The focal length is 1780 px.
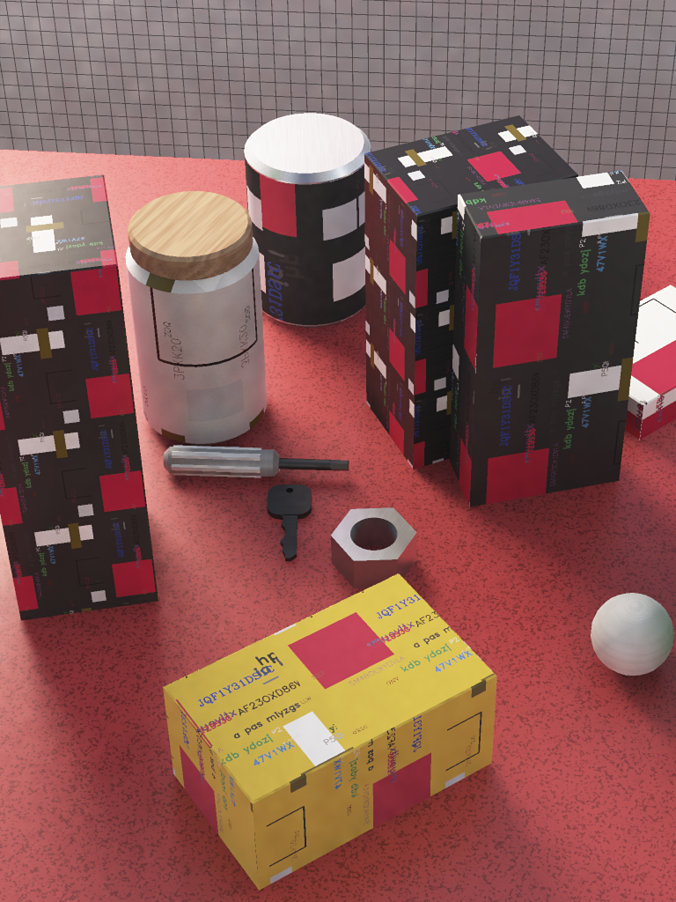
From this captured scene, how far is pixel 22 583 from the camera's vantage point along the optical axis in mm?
887

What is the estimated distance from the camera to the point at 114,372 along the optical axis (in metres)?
0.811

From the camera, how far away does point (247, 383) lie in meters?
0.983

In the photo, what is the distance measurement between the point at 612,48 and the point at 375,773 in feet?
2.506

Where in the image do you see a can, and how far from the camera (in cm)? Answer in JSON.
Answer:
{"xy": [308, 217], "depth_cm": 102.7}

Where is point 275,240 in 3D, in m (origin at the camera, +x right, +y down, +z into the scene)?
(-0.036, -0.124, 1.044)

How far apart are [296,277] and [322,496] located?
0.507 ft

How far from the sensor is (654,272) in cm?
112.1

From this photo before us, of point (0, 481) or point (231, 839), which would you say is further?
point (0, 481)

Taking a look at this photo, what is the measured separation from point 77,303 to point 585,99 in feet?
2.358

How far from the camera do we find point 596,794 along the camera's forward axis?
32.12 inches

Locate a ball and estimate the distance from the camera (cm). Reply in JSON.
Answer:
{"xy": [632, 634], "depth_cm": 84.4}

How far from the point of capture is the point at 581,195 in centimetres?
87.2

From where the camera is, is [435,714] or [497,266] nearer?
[435,714]

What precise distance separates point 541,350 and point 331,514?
0.488 ft

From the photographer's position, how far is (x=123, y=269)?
3.718ft

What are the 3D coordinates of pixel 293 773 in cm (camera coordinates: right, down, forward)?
(-1.9, 13.6, 75.0)

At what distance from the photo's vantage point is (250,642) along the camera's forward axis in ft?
2.922

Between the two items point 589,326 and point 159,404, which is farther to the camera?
point 159,404
